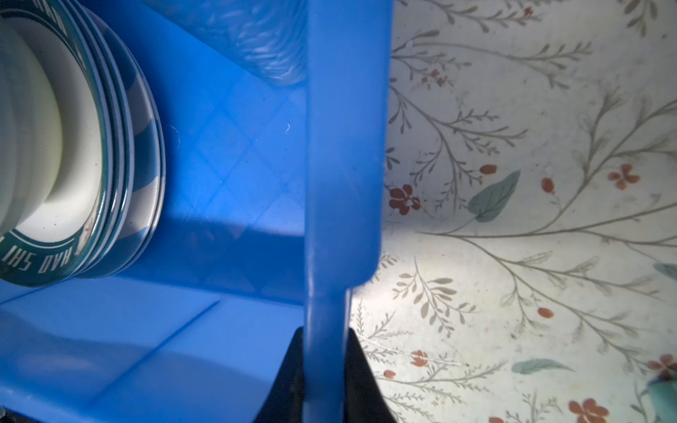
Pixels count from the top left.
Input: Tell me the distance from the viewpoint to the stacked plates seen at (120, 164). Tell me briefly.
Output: In camera coordinates, the stacked plates seen at (120, 164) has a depth of 5.7 in.
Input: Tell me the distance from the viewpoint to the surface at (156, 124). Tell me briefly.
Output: In camera coordinates, the surface at (156, 124) has a depth of 6.5 in.
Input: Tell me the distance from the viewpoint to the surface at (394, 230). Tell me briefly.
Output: In camera coordinates, the surface at (394, 230) has a depth of 6.2 in.
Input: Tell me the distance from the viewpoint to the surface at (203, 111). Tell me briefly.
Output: In camera coordinates, the surface at (203, 111) has a depth of 6.6 in.
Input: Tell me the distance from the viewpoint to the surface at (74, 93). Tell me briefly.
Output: In camera coordinates, the surface at (74, 93) has a depth of 5.7 in.
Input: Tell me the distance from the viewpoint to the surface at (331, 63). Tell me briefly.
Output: In camera coordinates, the surface at (331, 63) has a depth of 2.2 in.
